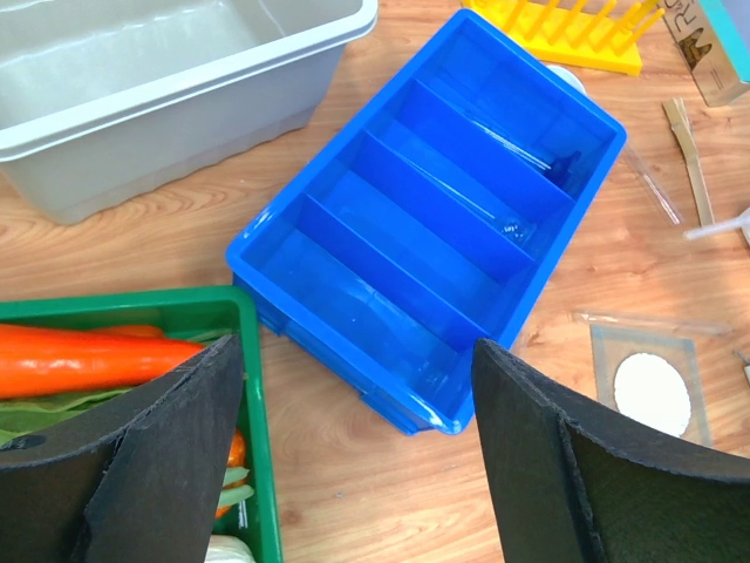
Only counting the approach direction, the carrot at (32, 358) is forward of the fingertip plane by 6.9 cm.
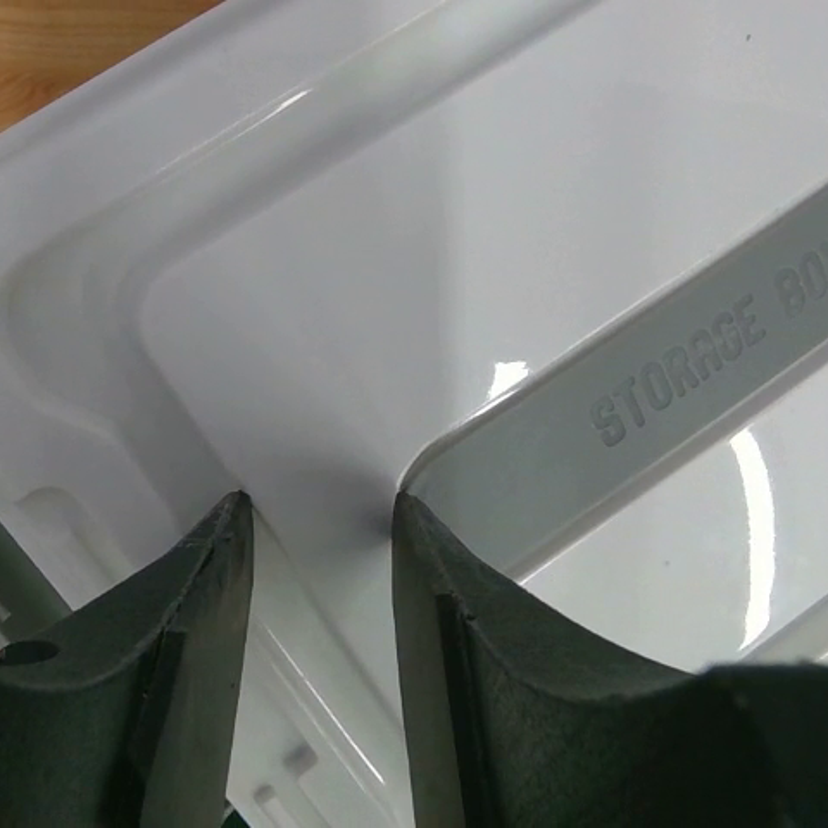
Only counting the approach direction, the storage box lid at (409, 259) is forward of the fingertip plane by 3.4 cm.
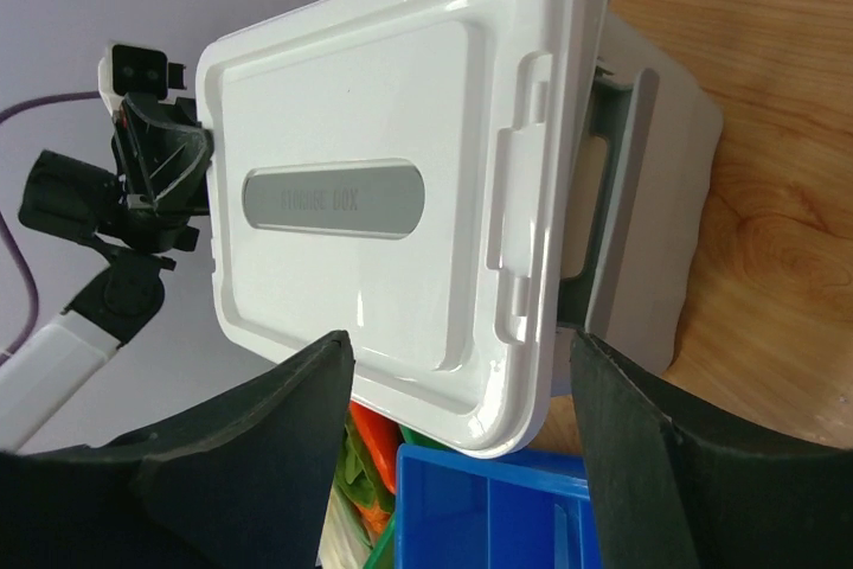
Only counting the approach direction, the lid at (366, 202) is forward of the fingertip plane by 11.5 cm.
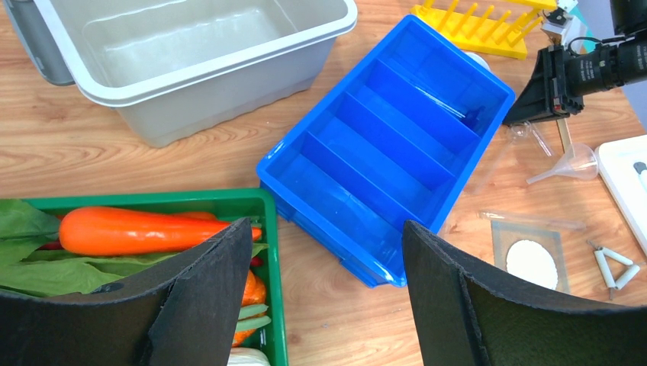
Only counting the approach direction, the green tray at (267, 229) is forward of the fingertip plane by 10.1 cm.
